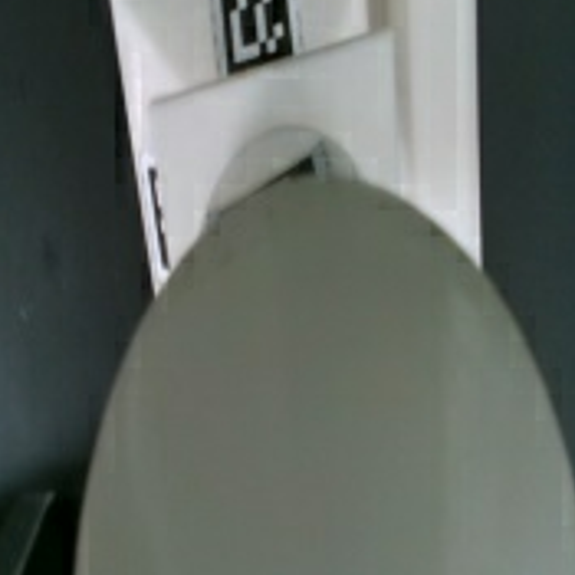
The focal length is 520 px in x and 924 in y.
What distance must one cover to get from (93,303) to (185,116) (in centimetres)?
8.7

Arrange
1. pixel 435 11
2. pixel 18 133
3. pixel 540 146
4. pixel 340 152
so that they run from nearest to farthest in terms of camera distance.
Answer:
pixel 340 152 < pixel 435 11 < pixel 18 133 < pixel 540 146

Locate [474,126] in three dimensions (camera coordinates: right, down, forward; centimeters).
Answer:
(5.7, -2.8, 15.8)

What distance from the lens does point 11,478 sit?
19.4cm

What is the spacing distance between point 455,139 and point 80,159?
0.403 ft

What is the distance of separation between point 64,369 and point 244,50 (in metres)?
0.095

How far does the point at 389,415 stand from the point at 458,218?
0.106 metres

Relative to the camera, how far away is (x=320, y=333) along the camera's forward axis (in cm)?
7.1

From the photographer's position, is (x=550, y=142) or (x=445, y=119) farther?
(x=550, y=142)

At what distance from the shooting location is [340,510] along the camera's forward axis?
66mm

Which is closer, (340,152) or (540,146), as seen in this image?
(340,152)

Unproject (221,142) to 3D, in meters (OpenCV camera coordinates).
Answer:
(-0.015, -0.019, 0.119)

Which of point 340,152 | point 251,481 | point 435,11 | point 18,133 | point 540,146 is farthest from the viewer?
point 540,146

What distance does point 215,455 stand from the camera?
0.067m

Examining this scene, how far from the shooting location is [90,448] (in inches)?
7.72

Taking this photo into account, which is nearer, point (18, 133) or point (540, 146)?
point (18, 133)

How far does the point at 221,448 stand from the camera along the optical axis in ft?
0.221

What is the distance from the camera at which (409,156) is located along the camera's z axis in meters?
0.163

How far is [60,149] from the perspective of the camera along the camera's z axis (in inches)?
6.85

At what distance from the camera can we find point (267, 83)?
0.389 ft

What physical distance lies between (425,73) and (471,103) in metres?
0.016

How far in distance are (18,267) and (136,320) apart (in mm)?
41

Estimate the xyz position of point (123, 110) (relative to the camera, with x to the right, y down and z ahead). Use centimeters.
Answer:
(-5.6, -3.4, 17.4)
